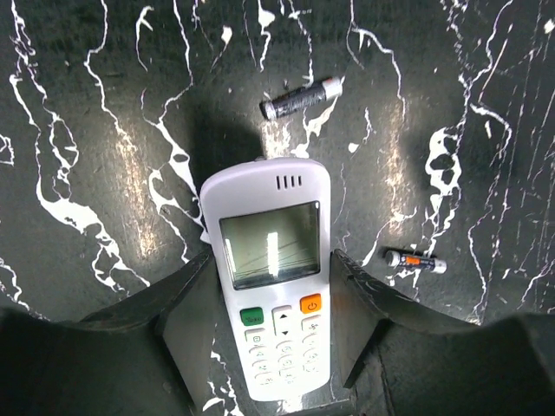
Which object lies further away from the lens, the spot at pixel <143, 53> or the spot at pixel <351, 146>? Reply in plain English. The spot at pixel <351, 146> is the more distant one.
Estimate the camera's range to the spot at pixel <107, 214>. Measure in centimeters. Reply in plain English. It's 18.1 cm away.
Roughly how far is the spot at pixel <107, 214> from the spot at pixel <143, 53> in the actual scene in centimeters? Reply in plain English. The distance is about 8.5 cm.
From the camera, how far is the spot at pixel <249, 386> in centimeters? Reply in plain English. 17.6 cm from the camera.
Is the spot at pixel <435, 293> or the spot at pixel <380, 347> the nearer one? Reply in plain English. the spot at pixel <380, 347>
